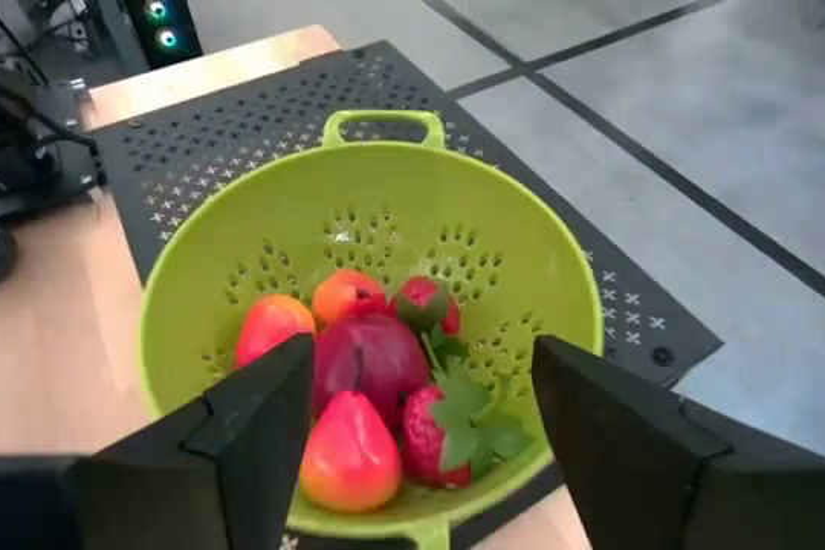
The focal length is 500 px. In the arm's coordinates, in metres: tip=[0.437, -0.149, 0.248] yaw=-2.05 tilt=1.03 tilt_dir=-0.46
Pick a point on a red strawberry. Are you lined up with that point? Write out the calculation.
Red strawberry: at (423, 434)
Where the gripper would land if it went straight down: (423, 442)
Gap right in the picture: about 0.000 m
Gap up in the picture: about 0.002 m
Picture right, in the arm's axes = (cos(yaw), sin(yaw)) = (cos(-2.05), sin(-2.05)) = (-0.461, -0.887)
Picture up, in the arm's axes = (-sin(yaw), cos(yaw)) = (0.887, -0.461)
Move = gap right * picture right + gap up * picture up = 0.000 * (-0.461, -0.887) + 0.002 * (0.887, -0.461) = (0.002, -0.001) m
Target = tip + move = (0.437, -0.149) + (0.002, -0.001) = (0.439, -0.150) m
Length of the move = sqrt(0.002^2 + (-0.001)^2) = 0.002 m
Lined up (within 0.02 m)? 0.002 < 0.02, so yes
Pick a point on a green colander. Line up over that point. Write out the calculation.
Green colander: at (393, 208)
Where the gripper would land if it went straight down: (423, 442)
Gap right in the picture: about -0.008 m
Gap up in the picture: about 0.112 m
Picture right, in the arm's axes = (cos(yaw), sin(yaw)) = (cos(-2.05), sin(-2.05)) = (-0.461, -0.887)
Picture up, in the arm's axes = (-sin(yaw), cos(yaw)) = (0.887, -0.461)
Move = gap right * picture right + gap up * picture up = -0.008 * (-0.461, -0.887) + 0.112 * (0.887, -0.461) = (0.103, -0.045) m
Target = tip + move = (0.437, -0.149) + (0.103, -0.045) = (0.540, -0.194) m
Length of the move = sqrt(0.103^2 + (-0.045)^2) = 0.112 m
Lined up already (within 0.02 m)? 0.112 >= 0.02, so no
